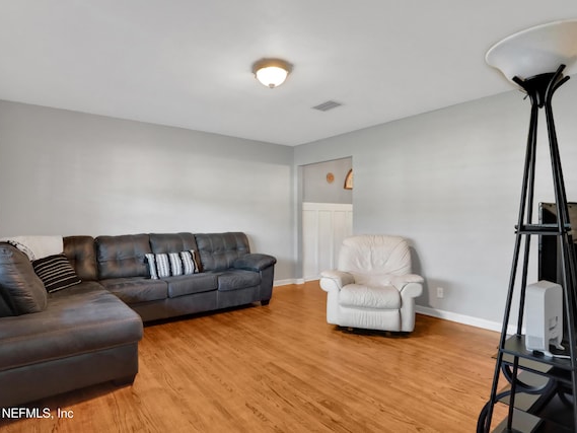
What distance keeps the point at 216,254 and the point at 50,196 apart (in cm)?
203

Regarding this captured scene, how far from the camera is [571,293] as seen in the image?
1.03 m

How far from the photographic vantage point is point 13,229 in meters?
3.46

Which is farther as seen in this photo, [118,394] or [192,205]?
[192,205]

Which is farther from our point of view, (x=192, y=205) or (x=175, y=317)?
(x=192, y=205)

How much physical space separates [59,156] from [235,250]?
7.88 ft

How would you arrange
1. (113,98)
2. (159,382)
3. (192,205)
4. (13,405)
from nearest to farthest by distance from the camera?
1. (13,405)
2. (159,382)
3. (113,98)
4. (192,205)

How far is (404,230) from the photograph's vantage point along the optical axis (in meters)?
4.10

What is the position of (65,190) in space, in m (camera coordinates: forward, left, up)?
(3.75, 2.57, 0.30)

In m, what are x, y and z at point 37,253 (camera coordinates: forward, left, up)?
(3.21, 2.49, -0.36)

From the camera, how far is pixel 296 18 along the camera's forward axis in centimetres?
201

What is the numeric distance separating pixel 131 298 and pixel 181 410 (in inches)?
66.0

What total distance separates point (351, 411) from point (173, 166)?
12.1ft

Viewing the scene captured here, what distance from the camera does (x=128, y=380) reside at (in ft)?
7.36

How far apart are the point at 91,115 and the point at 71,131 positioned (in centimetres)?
30

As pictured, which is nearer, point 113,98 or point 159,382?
point 159,382

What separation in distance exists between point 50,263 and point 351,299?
293 cm

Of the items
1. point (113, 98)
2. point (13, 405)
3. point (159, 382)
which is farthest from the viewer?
point (113, 98)

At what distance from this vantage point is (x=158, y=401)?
6.73ft

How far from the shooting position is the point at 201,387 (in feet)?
7.24

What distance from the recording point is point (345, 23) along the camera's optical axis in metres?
2.07

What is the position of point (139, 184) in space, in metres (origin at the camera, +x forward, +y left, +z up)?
(4.21, 1.93, 0.42)

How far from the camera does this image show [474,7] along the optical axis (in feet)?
6.27
